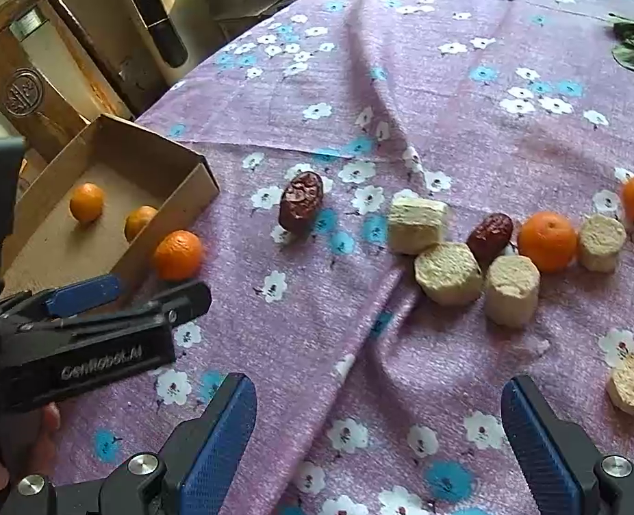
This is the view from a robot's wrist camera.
### Point <631, 381> — depth, in mm? Number only.
150

### Which one is closer up, point <55, 64> or point <259, 272>?
point <259, 272>

### Quick one: depth of point <459, 206>, in mm? Number only.
253

### Can you see whether point <279, 472> or point <464, 225> is farther from the camera?
point <464, 225>

